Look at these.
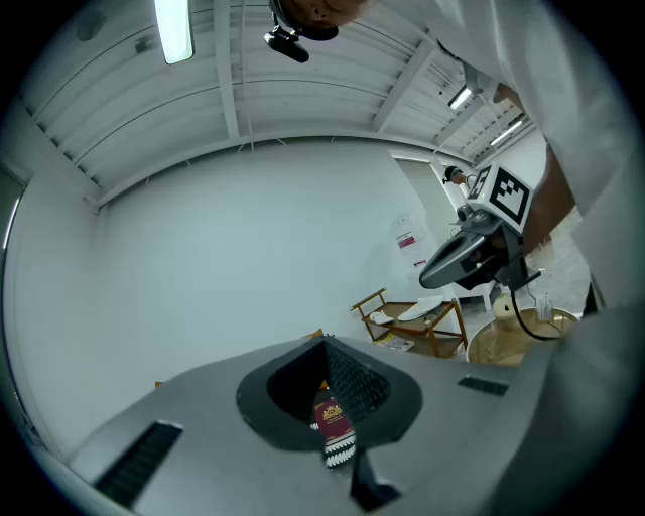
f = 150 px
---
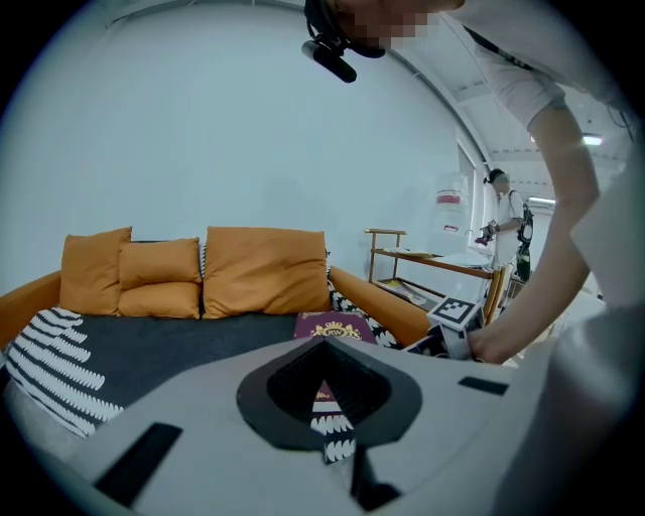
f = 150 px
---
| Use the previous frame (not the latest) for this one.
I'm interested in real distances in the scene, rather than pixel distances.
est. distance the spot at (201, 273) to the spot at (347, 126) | 8.1ft |
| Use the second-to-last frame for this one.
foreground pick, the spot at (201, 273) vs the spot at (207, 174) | the spot at (201, 273) |
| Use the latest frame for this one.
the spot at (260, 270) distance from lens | 1.9ft |
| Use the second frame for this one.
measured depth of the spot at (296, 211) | 2.7ft |
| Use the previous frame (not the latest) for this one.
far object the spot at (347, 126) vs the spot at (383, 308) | the spot at (347, 126) |
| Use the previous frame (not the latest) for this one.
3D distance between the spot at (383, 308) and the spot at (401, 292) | 1.3ft |
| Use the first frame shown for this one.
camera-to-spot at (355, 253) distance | 4.7ft |
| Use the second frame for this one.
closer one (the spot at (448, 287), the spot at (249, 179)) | the spot at (249, 179) |
